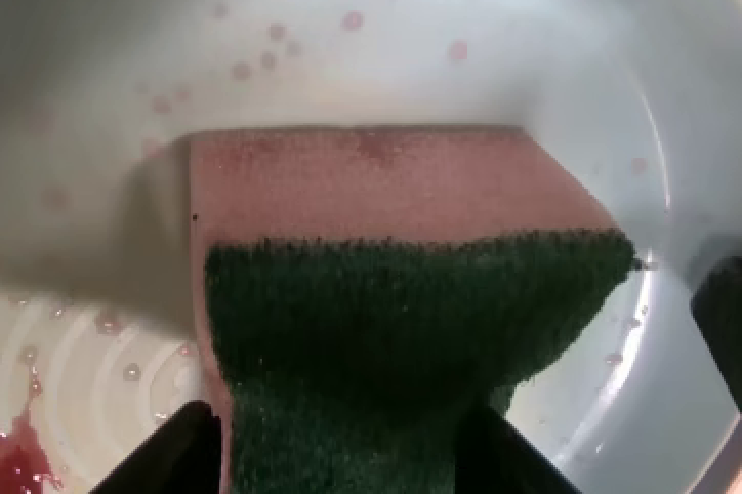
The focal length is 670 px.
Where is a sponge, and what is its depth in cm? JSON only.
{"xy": [410, 259], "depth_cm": 7.5}
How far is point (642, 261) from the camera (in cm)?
12.5
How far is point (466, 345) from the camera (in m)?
0.081
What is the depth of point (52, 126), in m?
0.087
